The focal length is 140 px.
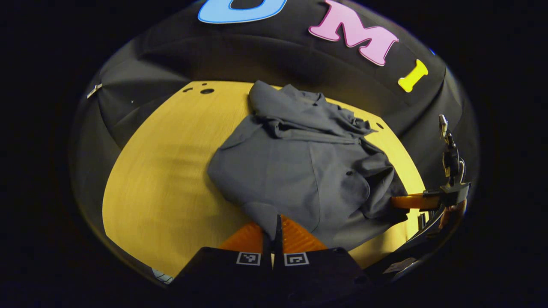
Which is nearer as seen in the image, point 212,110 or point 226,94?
point 212,110

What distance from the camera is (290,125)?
0.308 m

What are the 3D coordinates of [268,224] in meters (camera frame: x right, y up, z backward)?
(-0.005, -0.070, -0.113)

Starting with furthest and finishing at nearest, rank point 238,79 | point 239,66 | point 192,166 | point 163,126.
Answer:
1. point 238,79
2. point 239,66
3. point 163,126
4. point 192,166

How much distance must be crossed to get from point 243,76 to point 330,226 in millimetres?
638

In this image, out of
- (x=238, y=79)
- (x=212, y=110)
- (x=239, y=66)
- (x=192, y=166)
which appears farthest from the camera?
(x=238, y=79)

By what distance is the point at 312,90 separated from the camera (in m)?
0.542

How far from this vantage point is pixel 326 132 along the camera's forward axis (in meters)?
0.337

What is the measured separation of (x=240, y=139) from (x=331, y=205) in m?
0.239

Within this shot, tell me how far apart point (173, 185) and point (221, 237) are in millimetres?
134

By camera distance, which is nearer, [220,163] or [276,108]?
[220,163]

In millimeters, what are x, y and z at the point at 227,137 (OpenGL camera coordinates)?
(-102, 51, -289)

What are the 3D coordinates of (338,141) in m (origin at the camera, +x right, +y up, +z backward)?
(0.176, 0.049, -0.341)

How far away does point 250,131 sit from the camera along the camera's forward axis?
0.308 metres

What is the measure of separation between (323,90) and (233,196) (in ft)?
2.010

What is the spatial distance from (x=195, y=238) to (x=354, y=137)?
1.530 feet

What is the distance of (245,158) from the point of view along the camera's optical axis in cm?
26.4

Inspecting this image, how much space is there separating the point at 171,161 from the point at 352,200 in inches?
14.76

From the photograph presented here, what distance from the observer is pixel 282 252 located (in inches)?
2.83

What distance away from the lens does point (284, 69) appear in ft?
1.427

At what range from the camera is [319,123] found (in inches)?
12.84

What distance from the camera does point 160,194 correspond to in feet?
0.572

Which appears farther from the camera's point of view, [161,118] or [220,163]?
[161,118]
